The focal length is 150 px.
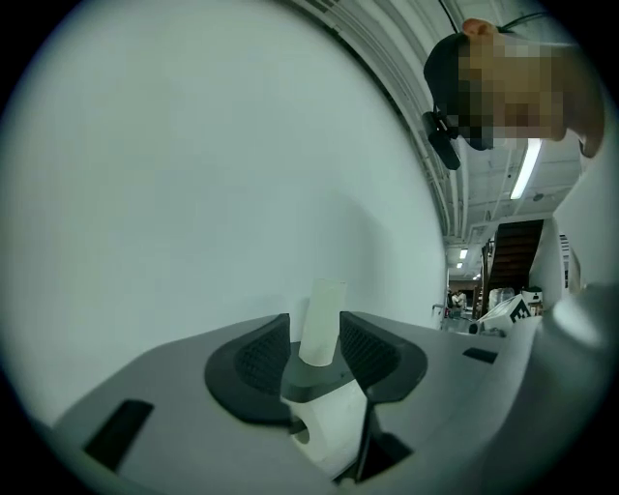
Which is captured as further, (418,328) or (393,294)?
(393,294)

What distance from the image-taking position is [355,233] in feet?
0.988

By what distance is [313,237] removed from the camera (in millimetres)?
227

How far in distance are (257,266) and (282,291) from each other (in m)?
0.049

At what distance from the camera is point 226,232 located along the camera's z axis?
14.8 cm

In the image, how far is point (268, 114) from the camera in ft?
0.588

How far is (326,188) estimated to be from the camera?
9.89 inches

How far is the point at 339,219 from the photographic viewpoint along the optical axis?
0.887ft

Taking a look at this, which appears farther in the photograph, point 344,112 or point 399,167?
point 399,167

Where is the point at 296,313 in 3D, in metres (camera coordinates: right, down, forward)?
(-0.021, 0.099, 0.200)

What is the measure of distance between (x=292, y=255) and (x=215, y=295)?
0.108m

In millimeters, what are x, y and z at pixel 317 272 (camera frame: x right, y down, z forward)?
(11, 42, 229)

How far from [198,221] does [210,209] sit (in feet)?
0.060

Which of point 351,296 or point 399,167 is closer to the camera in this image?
point 351,296

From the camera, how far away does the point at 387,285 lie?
1.313 ft

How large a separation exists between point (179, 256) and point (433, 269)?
5.589 ft

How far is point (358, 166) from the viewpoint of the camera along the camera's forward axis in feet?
1.085
